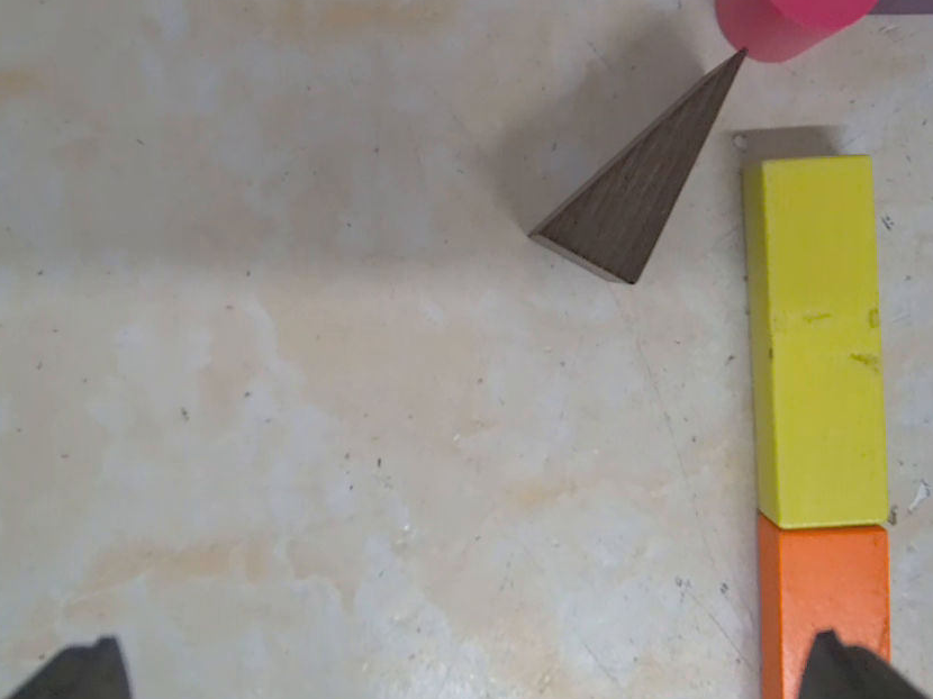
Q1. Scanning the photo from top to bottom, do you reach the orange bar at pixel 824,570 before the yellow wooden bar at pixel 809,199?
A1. no

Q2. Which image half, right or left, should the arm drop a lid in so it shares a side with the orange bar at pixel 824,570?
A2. right

